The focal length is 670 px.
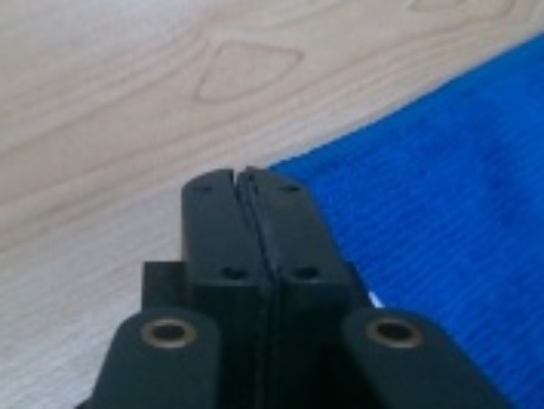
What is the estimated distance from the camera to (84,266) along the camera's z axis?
124 mm

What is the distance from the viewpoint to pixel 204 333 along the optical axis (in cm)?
7.3

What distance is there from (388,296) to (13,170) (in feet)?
0.251

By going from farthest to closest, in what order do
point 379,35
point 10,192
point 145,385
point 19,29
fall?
1. point 379,35
2. point 19,29
3. point 10,192
4. point 145,385

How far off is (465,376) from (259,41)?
0.113 meters

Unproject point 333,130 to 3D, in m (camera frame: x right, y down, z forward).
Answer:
(0.013, -0.017, 0.155)

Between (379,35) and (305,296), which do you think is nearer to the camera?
(305,296)

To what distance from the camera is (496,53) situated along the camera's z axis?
182mm

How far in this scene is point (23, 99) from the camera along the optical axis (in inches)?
5.45

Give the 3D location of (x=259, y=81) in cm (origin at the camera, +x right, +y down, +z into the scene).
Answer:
(-0.3, -2.9, 15.8)

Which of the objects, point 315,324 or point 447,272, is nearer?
point 315,324

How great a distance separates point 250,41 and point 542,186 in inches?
2.86

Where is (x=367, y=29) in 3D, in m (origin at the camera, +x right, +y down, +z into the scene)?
(0.024, -0.045, 0.175)

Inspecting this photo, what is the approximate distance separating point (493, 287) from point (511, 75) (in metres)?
0.071

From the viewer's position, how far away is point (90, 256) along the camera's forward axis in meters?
0.126

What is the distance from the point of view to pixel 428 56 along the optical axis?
0.576 feet

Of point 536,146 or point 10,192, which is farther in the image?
point 536,146

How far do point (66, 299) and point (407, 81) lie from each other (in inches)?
3.88

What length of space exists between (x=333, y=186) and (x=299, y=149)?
0.050 feet

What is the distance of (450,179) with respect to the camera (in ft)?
0.479

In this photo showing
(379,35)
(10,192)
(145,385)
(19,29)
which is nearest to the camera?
(145,385)

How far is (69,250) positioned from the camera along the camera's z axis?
4.91 inches

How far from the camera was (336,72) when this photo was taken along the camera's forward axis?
0.165m
